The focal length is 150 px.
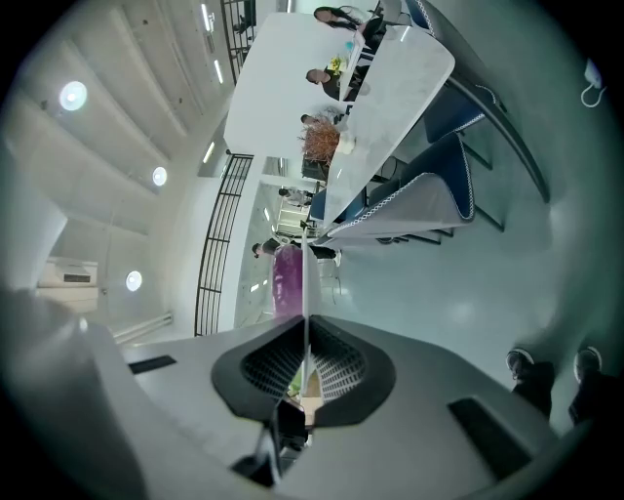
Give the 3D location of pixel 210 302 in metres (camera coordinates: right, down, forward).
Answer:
(-3.120, 1.696, 3.856)

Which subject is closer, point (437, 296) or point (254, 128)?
point (437, 296)

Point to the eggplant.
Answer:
(289,283)

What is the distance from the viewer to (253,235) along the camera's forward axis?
16.058 ft

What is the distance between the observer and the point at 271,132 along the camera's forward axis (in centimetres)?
345.5

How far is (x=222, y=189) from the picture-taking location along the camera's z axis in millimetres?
4392

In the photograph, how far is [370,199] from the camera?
1.011m

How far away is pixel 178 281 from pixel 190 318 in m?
1.250

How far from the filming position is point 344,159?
0.802 meters

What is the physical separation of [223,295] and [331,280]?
127.10 inches

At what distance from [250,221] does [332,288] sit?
3.163 meters

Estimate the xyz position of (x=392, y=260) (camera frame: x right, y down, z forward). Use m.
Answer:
(0.876, 0.142, 1.476)

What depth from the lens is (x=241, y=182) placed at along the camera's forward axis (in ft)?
14.925

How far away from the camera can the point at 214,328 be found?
374.2 cm

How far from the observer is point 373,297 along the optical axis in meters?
1.659

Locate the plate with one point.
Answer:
[306,273]

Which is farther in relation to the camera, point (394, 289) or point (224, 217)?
point (224, 217)

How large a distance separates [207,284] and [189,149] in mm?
5354

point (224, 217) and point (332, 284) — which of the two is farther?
point (224, 217)
